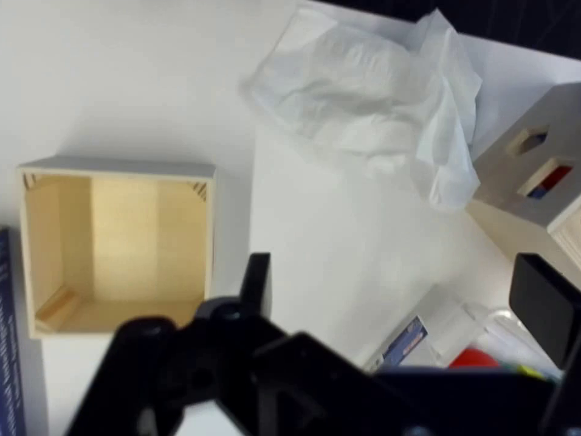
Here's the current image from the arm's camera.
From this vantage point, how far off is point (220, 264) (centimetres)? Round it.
about 41 cm
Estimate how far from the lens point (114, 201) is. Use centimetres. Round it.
about 38 cm
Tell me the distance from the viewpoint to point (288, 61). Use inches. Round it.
about 14 in
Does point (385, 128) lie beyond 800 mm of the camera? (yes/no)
no
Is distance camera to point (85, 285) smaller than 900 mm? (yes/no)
yes
